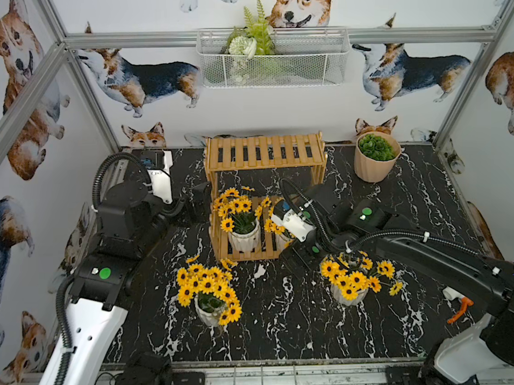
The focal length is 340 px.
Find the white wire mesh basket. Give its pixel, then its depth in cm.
(313, 56), 86.0 cm
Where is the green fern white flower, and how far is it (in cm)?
(255, 38), 83.5 cm
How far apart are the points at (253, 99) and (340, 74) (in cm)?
30.1
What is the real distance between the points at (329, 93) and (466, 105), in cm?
45.1
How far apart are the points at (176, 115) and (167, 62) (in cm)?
20.3
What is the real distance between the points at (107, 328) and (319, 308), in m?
0.571
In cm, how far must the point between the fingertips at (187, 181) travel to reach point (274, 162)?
22.9
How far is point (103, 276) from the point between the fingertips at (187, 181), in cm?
26.8
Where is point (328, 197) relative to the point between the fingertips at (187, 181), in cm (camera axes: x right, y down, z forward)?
26.9, 2.7, -8.2
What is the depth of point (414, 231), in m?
0.520
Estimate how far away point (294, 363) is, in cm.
80.3
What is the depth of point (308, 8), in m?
0.910
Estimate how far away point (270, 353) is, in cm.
80.9
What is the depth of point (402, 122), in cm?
122.2
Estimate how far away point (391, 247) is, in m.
0.520
